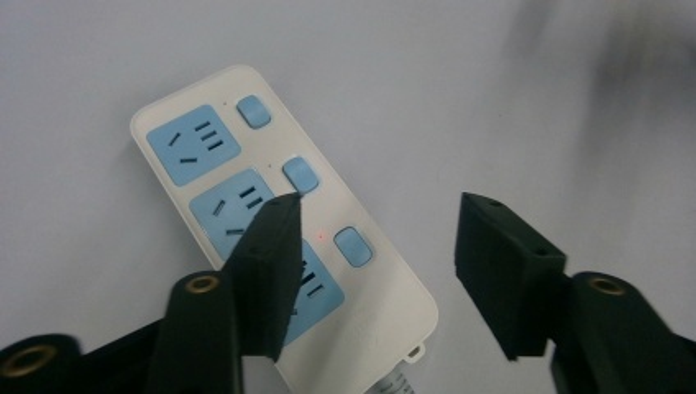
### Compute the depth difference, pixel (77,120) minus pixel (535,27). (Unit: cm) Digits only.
-6.6

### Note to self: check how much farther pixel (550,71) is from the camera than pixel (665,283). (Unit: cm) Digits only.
4.7

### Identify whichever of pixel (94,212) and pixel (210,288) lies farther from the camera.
pixel (94,212)

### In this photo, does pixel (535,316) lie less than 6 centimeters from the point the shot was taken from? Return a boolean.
false

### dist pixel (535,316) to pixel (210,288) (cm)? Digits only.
6.5

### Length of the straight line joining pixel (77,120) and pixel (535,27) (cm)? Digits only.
31.2

